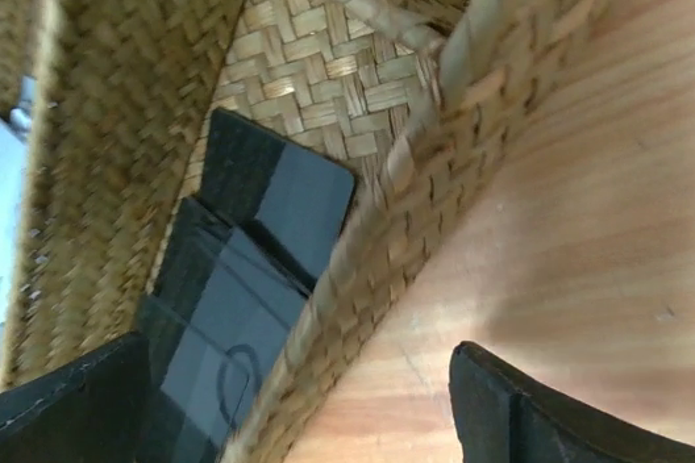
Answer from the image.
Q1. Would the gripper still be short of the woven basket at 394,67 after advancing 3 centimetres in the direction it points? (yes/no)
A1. yes

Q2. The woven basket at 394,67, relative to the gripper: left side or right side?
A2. right

